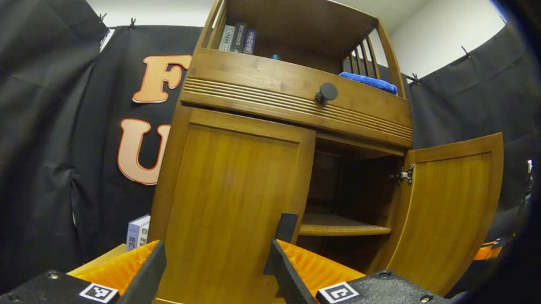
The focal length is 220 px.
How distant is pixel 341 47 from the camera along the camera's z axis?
76.1 cm

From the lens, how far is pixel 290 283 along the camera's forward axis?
0.103 metres

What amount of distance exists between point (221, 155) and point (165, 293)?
1.173 ft

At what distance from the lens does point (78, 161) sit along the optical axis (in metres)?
0.644

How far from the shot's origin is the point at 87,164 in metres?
0.681

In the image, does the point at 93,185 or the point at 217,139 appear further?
the point at 93,185

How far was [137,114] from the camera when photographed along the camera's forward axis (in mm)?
808

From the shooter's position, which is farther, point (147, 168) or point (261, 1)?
point (147, 168)

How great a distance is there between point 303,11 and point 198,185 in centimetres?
71.4

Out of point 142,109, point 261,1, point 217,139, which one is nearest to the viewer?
point 217,139

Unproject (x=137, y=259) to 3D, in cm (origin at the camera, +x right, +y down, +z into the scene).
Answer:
(-7.9, 8.2, 10.2)

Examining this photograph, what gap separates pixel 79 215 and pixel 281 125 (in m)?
0.972

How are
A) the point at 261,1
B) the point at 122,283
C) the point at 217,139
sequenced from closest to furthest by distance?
the point at 122,283 → the point at 217,139 → the point at 261,1

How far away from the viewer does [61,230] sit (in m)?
0.504

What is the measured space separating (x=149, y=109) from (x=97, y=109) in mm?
261

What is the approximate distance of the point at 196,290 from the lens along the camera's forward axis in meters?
0.329

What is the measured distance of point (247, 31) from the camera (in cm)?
61.2

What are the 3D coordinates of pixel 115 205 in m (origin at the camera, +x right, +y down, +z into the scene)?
(-0.697, 0.305, 0.769)

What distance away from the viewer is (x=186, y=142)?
0.327 m

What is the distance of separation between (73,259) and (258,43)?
4.463 feet

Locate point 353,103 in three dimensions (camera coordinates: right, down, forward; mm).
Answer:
(174, -106, 405)

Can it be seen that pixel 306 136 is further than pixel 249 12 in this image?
No

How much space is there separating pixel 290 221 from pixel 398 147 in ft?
0.979
